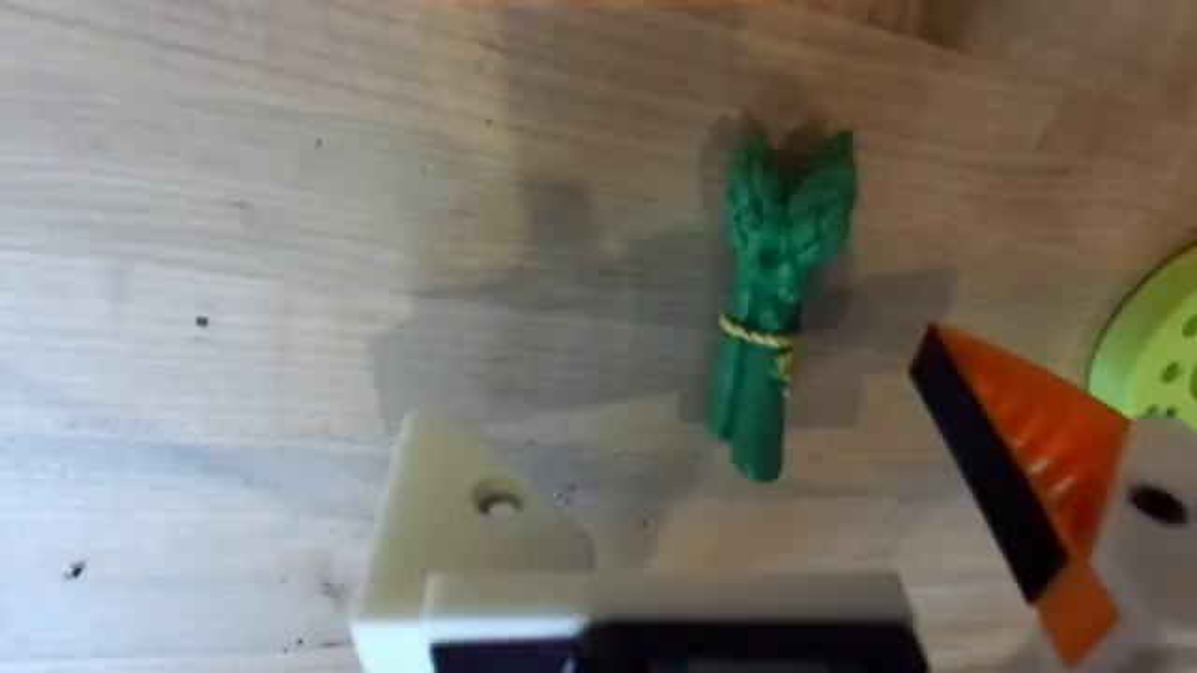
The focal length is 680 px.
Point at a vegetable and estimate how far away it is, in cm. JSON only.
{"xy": [765, 298], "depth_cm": 18.3}
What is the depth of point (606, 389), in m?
0.204
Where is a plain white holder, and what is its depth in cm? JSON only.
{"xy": [468, 543], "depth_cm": 10.6}
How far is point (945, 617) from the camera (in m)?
0.298
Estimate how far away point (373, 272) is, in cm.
17.2
